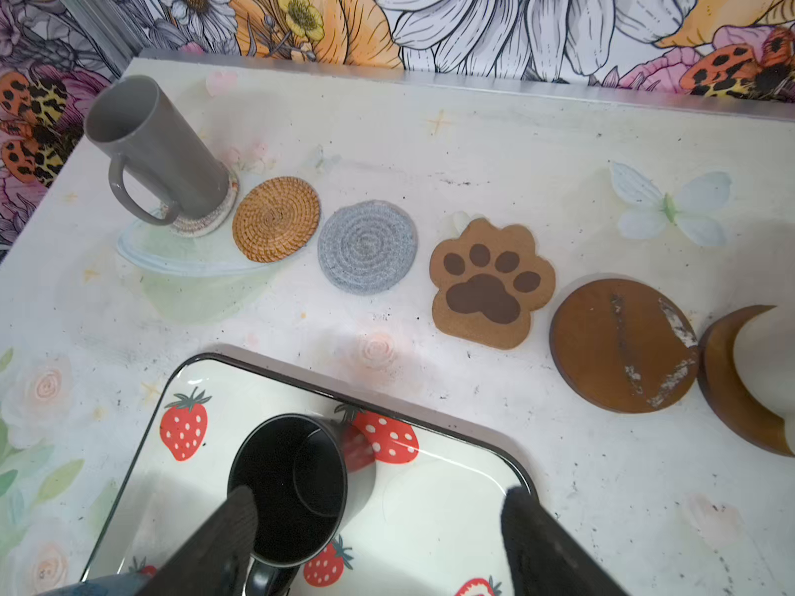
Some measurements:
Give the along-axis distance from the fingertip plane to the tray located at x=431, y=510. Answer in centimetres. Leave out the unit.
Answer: 11.7
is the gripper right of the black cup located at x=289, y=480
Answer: yes
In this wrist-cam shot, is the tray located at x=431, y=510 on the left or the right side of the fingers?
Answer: right
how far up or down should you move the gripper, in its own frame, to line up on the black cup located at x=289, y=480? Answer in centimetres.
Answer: down: 16.0
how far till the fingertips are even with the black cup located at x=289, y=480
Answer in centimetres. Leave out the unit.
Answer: 13.6
